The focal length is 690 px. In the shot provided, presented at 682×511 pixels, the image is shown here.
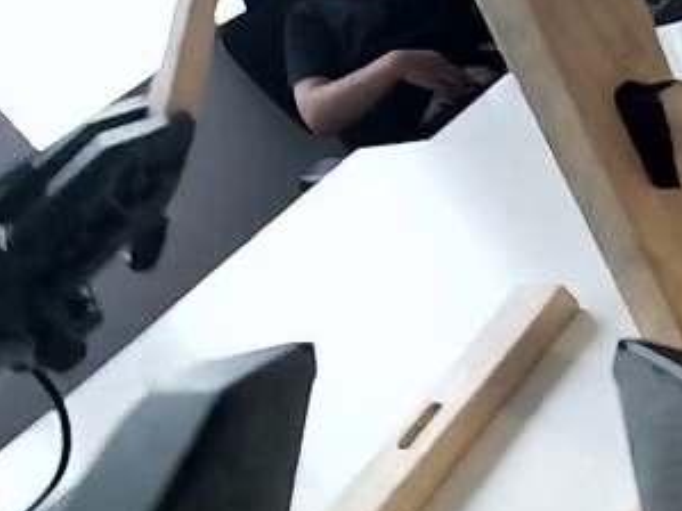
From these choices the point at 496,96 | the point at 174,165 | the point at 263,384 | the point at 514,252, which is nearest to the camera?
the point at 263,384

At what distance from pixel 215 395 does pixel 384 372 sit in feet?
1.174

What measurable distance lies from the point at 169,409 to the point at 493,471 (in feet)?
0.819

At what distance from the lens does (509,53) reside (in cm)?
18.4

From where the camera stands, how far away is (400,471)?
1.015 ft

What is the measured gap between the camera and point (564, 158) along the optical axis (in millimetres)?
183

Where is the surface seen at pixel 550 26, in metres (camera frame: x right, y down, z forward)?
(0.051, -0.055, 0.171)

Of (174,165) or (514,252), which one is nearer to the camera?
(174,165)

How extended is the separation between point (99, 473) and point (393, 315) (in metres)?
0.421

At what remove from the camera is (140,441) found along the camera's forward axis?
72mm

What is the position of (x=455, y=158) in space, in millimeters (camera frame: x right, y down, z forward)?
(116, -98, 709)

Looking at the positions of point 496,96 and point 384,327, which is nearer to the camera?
point 384,327

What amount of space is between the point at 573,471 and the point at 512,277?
183mm

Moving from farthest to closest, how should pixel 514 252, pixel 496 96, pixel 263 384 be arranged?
pixel 496 96, pixel 514 252, pixel 263 384

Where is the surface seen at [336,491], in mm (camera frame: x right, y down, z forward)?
(-3, 123, 354)

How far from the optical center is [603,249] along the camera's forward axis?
0.188 m

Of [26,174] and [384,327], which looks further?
[384,327]

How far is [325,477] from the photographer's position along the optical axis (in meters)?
0.370

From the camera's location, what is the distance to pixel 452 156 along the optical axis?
2.366 ft

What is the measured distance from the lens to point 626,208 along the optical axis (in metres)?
0.174

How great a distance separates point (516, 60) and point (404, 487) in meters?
0.198

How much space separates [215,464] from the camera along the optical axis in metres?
0.072

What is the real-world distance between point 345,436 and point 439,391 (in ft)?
0.256
